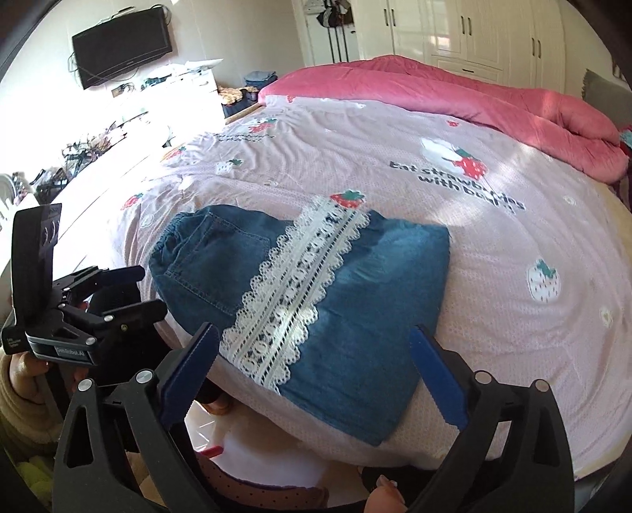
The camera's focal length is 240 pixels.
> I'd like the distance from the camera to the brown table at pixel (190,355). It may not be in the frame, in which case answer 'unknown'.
unknown
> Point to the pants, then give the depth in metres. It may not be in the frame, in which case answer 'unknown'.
(355,299), 0.209 m
